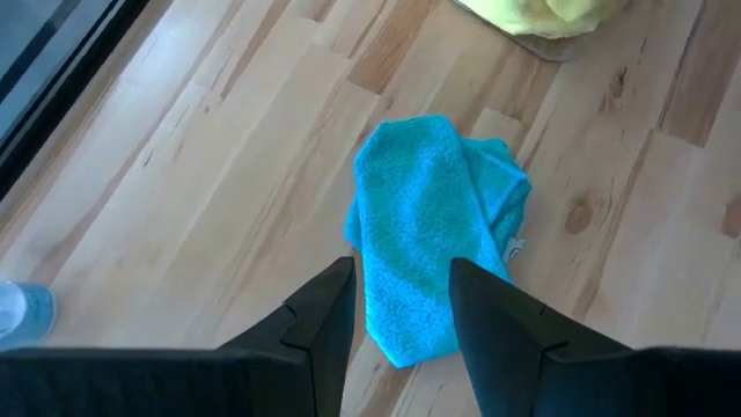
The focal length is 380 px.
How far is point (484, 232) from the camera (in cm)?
28.6
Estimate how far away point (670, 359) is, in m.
0.04
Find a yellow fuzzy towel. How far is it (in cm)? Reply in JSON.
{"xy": [551, 19], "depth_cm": 31.5}
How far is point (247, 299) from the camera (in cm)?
31.2
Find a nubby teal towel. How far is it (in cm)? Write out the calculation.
Pixel: (444, 187)
Edge pixels: (397, 366), (453, 127)
Span in pixels = √((453 − 397)² + (366 − 127)²) = 245 px
Actual span ≈ 19.3 cm
Depth = focal length × actual span / span in pixels = 380 × 19.3 / 245 = 29.9 cm
